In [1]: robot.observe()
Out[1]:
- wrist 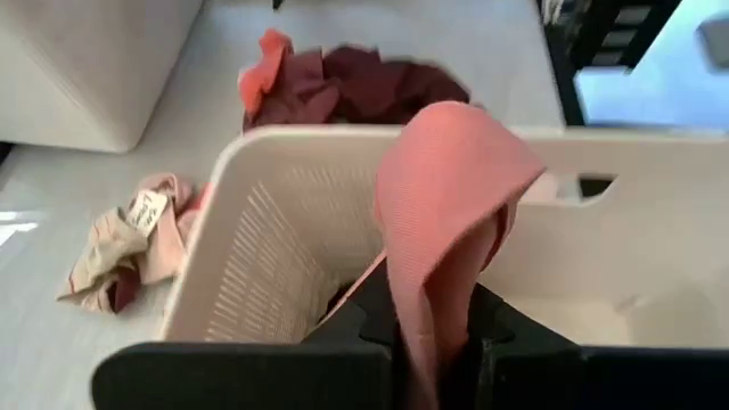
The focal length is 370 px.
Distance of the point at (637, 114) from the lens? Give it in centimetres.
139.0cm
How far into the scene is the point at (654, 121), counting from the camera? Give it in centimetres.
136.7cm
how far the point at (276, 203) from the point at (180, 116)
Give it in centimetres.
36.1cm
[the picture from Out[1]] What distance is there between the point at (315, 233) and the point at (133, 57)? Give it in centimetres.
35.9cm
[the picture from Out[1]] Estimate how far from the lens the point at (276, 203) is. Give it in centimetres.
21.2cm
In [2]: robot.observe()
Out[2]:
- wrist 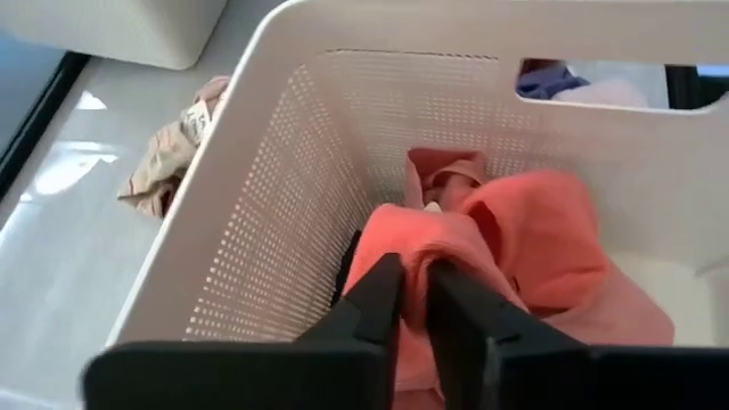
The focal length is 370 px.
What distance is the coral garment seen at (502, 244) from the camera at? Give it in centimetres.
17.9cm
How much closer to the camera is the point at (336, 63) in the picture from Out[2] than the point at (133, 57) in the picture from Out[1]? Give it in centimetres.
25.1cm
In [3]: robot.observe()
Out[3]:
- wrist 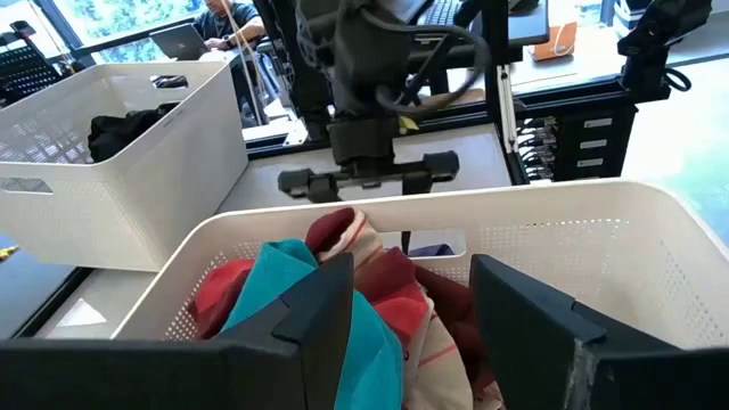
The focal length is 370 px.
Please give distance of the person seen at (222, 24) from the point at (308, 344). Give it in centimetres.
274.7cm
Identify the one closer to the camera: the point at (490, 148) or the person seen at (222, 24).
the point at (490, 148)
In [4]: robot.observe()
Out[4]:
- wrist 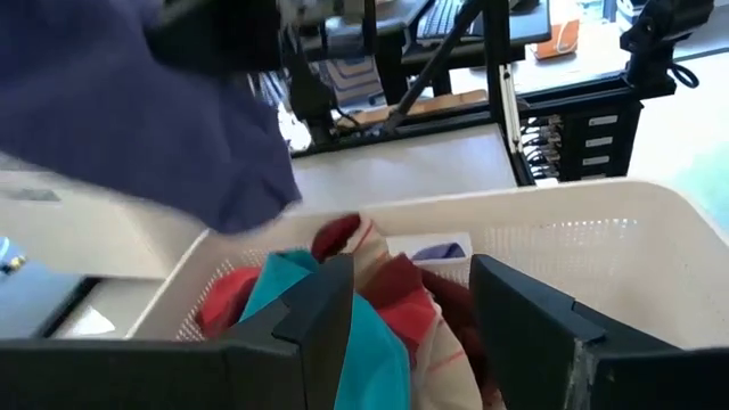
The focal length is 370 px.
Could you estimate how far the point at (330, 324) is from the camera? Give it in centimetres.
7.6cm
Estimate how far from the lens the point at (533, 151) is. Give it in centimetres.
73.3cm
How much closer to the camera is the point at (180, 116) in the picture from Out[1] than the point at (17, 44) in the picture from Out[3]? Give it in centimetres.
149.7cm
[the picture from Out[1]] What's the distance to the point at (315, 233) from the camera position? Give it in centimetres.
25.5cm
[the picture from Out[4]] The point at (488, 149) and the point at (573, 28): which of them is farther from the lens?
the point at (573, 28)
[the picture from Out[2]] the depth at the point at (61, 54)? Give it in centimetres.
51.2cm
